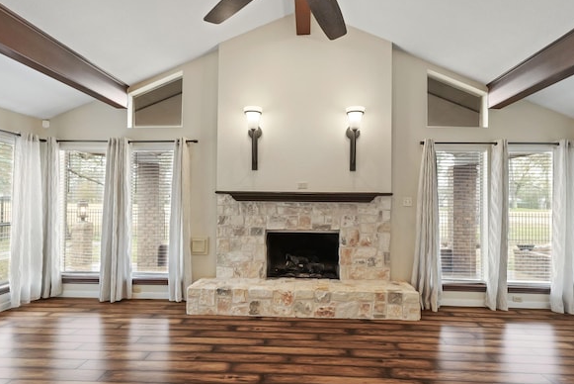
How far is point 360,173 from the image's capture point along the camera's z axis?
428cm

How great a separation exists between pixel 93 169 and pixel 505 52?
4961mm

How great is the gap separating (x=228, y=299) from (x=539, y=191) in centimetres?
391

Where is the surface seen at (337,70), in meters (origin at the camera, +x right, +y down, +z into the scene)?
(0.60, -1.44, 4.37)

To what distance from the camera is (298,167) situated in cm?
432

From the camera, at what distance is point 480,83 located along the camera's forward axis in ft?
14.5

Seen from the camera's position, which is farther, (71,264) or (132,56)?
(71,264)

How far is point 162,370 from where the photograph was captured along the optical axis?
2731 millimetres

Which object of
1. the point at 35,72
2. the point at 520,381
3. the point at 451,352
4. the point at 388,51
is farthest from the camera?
the point at 388,51

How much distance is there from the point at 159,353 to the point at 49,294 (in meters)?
2.57

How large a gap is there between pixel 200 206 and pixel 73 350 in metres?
2.05

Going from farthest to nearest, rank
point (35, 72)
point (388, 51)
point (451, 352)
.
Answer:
point (388, 51) > point (35, 72) > point (451, 352)

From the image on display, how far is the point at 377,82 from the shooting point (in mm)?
4340

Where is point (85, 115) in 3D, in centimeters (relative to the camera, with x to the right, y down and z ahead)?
(-260, -99, 480)

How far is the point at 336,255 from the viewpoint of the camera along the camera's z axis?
4.58m

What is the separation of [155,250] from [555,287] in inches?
192

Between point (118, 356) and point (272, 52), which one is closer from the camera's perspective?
point (118, 356)

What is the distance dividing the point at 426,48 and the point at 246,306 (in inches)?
139

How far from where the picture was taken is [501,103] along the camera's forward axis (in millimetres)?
4046

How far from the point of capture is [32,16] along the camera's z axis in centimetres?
295

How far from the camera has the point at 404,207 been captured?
175 inches

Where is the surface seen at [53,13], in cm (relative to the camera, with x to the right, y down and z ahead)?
(-186, -143, 300)

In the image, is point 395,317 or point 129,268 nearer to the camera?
point 395,317
